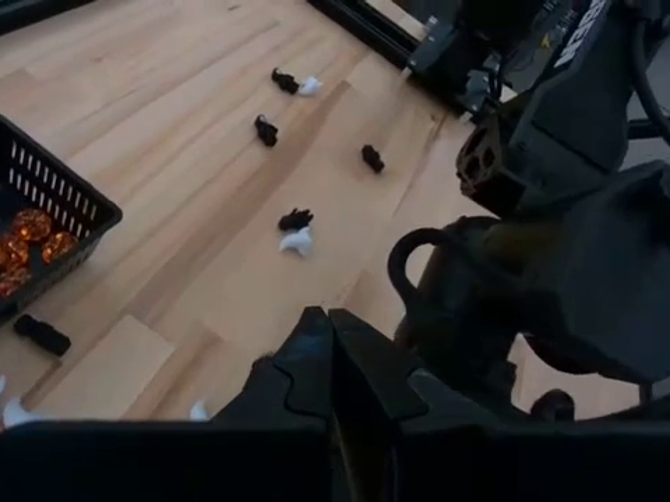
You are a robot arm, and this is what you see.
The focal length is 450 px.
Please identify which of the point at x=411, y=48 and the point at x=151, y=391 is nearest the camera. Reply in plain English.
The point at x=151, y=391 is nearer.
Guess how far the point at x=390, y=290 is from the lens. Reply in plain English.
42.5 centimetres.
Using depth, how far is the point at x=151, y=391 from the point at x=411, y=48? Reply in plain English.
That's roughly 61.3 centimetres.
Depth reading at the point at x=512, y=112? Reply in plain English.
The point at x=512, y=112 sits about 25.3 centimetres away.
please estimate depth for the point at x=571, y=105
Reply in plain English.
I'd estimate 24.7 centimetres.
What depth would a depth sensor at the camera report for the point at x=595, y=265? Reply in plain English.
Around 16.2 centimetres.
how far is the point at x=571, y=105 from the point at x=62, y=460 in real life
Reply in plain English.
27.4 centimetres
How far is the point at x=62, y=460 from where the picture was taken? Reply in plain English.
Looks like 3.2 centimetres.
